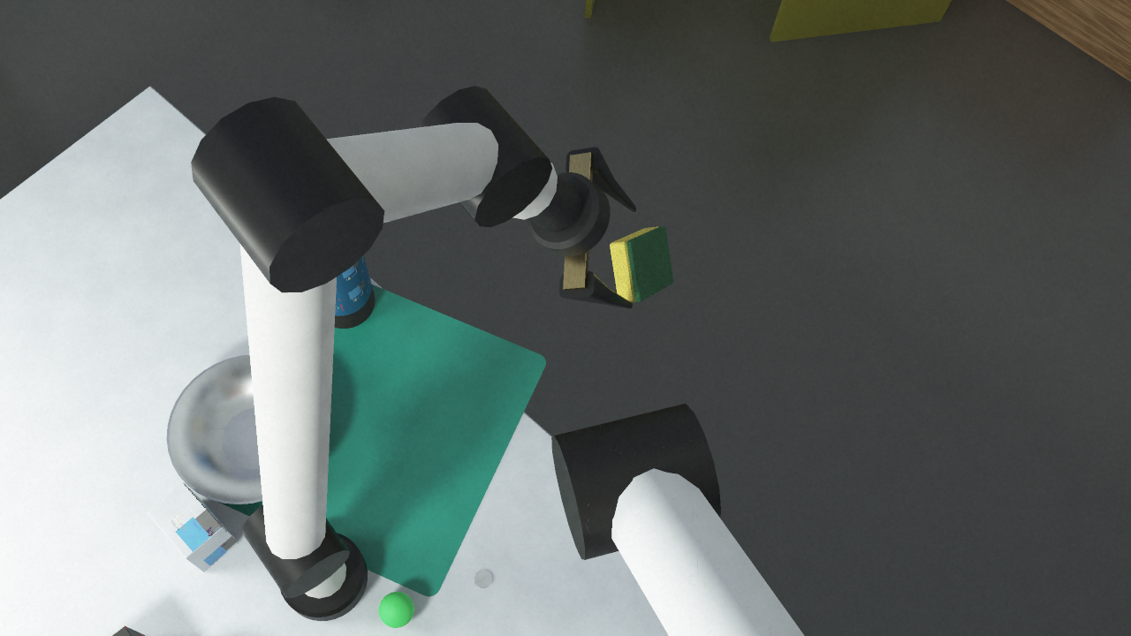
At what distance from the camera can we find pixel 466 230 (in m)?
2.311

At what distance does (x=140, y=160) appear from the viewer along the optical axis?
1.484 m

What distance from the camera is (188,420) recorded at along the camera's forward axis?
1.312 meters

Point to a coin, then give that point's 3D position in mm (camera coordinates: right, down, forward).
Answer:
(483, 579), at (-95, 304, 1274)

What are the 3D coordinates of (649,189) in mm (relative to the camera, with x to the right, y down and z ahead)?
(183, -279, 2372)

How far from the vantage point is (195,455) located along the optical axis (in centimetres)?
130.2

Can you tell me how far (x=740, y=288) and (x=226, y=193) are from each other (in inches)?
70.23

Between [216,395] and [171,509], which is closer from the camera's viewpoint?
[171,509]

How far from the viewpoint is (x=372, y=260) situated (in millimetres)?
2273

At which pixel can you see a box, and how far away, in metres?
(193, 527), 1.208 metres

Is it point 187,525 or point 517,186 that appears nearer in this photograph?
point 517,186

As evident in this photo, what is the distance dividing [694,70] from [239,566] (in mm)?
1648

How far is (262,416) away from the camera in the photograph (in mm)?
802

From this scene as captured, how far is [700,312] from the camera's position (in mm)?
2257

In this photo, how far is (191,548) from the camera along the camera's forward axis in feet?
3.932

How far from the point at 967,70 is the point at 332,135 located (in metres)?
1.460

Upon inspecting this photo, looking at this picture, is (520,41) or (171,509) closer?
(171,509)

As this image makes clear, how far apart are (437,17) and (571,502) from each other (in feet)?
6.501

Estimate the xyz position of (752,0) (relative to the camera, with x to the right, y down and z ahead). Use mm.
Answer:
(444, -754, 2596)
